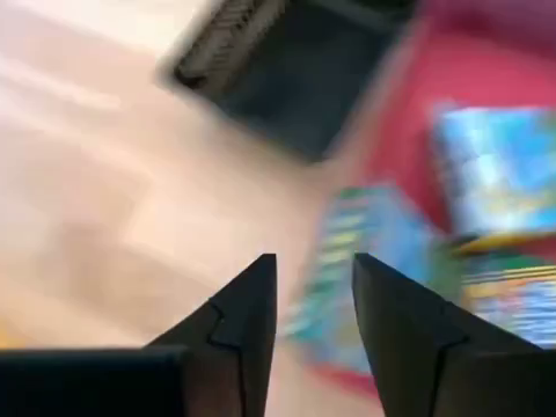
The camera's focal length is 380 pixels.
Which has the lower depth value, the point at column 453, row 291 or the point at column 161, row 270?
A) the point at column 453, row 291
B) the point at column 161, row 270
A
Which has the lower depth value, the point at column 283, row 114 or the point at column 548, row 291?
A) the point at column 283, row 114
B) the point at column 548, row 291
B
Find the depth of the point at column 95, row 338.
A) 236 mm
B) 420 mm
A
Compute the norm of the vector from the point at column 158, row 151 to the point at column 95, row 338.
A) 54 mm
B) 130 mm
C) 35 mm
D) 84 mm
B
